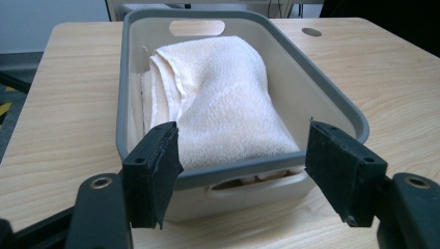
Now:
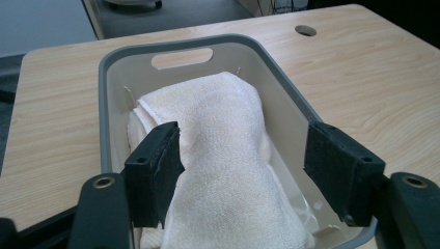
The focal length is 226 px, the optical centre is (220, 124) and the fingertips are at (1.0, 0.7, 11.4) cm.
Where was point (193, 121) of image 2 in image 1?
[202, 68]
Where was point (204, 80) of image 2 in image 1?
[216, 39]
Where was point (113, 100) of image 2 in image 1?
[132, 57]
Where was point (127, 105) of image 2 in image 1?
[143, 64]
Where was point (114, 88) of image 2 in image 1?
[134, 46]
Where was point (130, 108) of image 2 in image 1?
[145, 68]
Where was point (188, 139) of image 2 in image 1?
[196, 81]
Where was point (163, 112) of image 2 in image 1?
[176, 60]
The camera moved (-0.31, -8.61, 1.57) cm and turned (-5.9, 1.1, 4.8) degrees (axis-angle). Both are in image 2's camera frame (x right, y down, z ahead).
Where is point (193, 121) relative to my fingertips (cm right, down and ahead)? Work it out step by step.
Same point in image 1: (202, 68)
Lens distortion: small
Without the rotation = (202, 68) rotated by (5.9, -1.1, -4.8) degrees = (191, 44)
Disparity in y = 44 − 121 = -77 px
Pixels from centre = 44 − 124 = -80 px
Depth = (focal length × move down − pixels from centre × move ahead) / disparity = (226 × (-8.61) − (-80) × 1.57) / (-77) = (-1945.86 − (-125.6)) / (-77) = -1820.26 / (-77) = 23.6 cm
Right of the camera = (x − centre x) × depth / focal length = (193 − 220) × 23.6 / 226 = -2.8 cm
Down from the camera = (y − centre y) × depth / focal length = (121 − 124) × 23.6 / 226 = -0.3 cm
Offset = (right, down, depth) − fingertips = (-2.8, -0.3, 23.6) − (1.0, 0.7, 11.4) = (-3.8, -1.0, 12.2) cm
Between the fingers? no
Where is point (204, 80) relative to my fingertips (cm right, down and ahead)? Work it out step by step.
Same point in image 1: (216, 39)
Lens distortion: small
Without the rotation = (216, 39) rotated by (5.9, -1.1, -4.8) degrees = (203, 12)
Disparity in y = 12 − 80 = -68 px
Pixels from centre = 12 − 124 = -112 px
Depth = (focal length × move down − pixels from centre × move ahead) / disparity = (226 × (-8.61) − (-112) × 1.57) / (-68) = (-1945.86 − (-175.84)) / (-68) = -1770.02 / (-68) = 26.0 cm
Right of the camera = (x − centre x) × depth / focal length = (204 − 220) × 26.0 / 226 = -1.8 cm
Down from the camera = (y − centre y) × depth / focal length = (80 − 124) × 26.0 / 226 = -5.1 cm
Offset = (right, down, depth) − fingertips = (-1.8, -5.1, 26.0) − (1.0, 0.7, 11.4) = (-2.8, -5.8, 14.6) cm
Between the fingers? no
